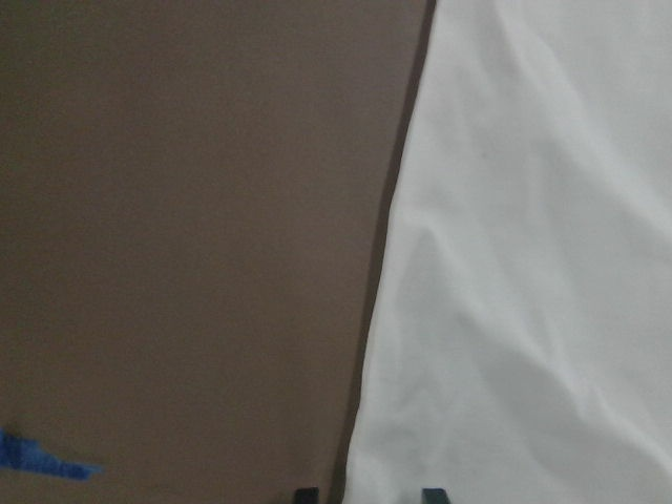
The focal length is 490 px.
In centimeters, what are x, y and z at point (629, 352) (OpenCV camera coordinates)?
(9.9, 3.3, 16.5)

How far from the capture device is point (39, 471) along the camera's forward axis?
0.15 meters

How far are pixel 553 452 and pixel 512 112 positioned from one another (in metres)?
0.11

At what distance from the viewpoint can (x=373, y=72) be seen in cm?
15.8

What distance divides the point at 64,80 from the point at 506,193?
0.14 metres

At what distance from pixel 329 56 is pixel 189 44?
1.72 inches

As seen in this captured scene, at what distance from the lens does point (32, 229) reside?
0.15 metres

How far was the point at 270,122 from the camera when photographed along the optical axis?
0.15 meters

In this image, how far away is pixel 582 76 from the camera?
16.3cm

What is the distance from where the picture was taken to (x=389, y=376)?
158 mm

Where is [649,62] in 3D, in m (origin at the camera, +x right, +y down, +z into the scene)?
(0.106, -0.065, 0.165)

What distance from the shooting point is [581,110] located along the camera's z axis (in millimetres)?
163

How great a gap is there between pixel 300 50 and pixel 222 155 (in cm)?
4.2

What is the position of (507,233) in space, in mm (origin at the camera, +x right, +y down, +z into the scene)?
(56, -7, 161)

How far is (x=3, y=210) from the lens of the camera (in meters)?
0.15

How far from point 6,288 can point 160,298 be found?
0.05 meters

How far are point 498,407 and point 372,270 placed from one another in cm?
6.2

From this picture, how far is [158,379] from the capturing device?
15.3 cm
